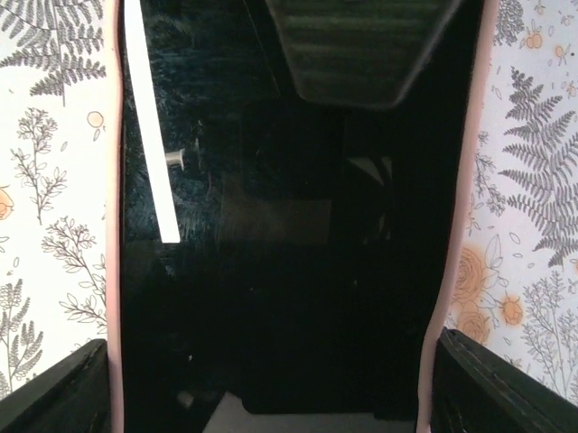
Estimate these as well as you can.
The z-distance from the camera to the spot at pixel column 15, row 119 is 18.6 cm.
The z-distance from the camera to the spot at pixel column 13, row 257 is 18.4 cm.
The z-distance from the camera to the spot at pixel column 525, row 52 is 30.7 cm.
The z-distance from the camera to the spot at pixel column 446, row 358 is 8.3 cm.
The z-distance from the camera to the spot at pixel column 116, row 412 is 8.8 cm.
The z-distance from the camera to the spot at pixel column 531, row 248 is 30.5 cm.
